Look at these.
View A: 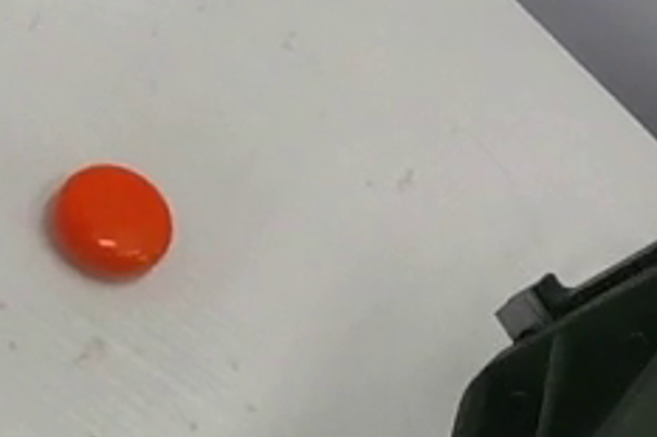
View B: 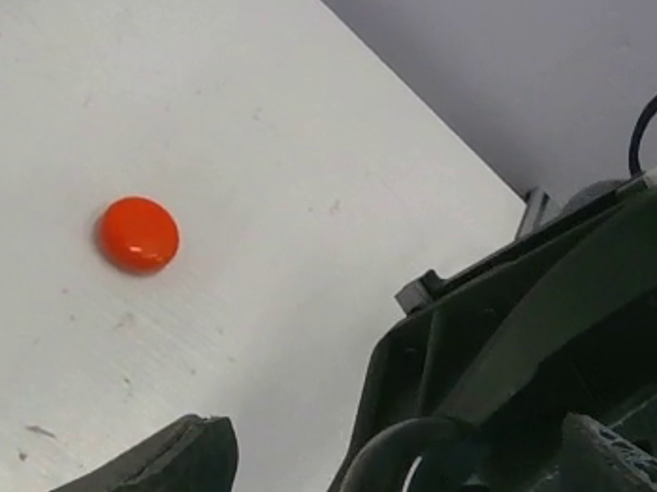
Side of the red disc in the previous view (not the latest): left.
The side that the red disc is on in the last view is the left.
